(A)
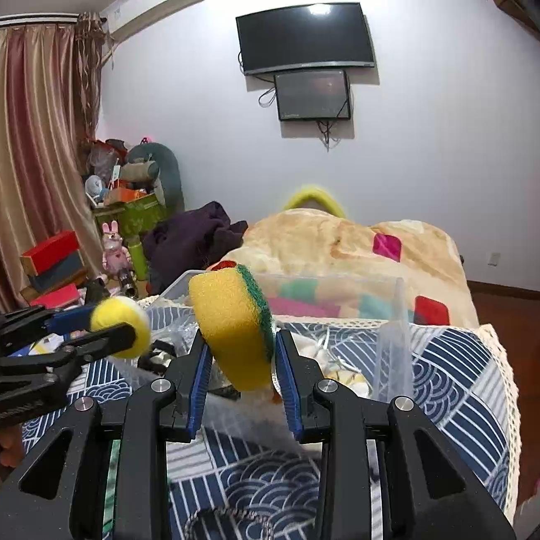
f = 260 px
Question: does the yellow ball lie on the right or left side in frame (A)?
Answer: left

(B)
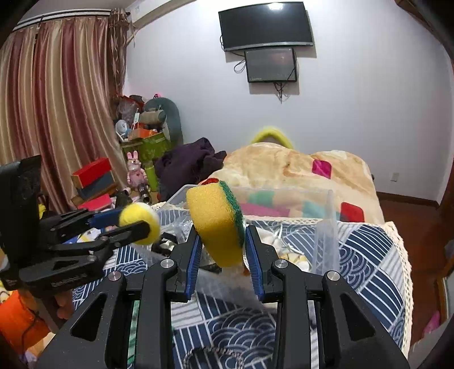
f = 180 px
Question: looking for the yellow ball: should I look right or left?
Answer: left

